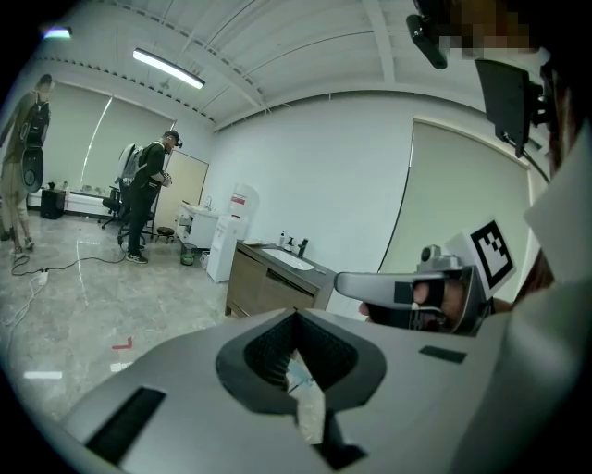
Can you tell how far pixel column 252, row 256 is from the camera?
104 cm
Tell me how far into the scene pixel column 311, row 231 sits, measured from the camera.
133 cm
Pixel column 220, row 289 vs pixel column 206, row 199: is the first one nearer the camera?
yes
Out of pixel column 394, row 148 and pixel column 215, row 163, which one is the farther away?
pixel column 215, row 163
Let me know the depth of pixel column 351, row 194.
116 cm
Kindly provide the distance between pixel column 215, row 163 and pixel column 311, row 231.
288 cm
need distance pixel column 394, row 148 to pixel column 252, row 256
154 cm
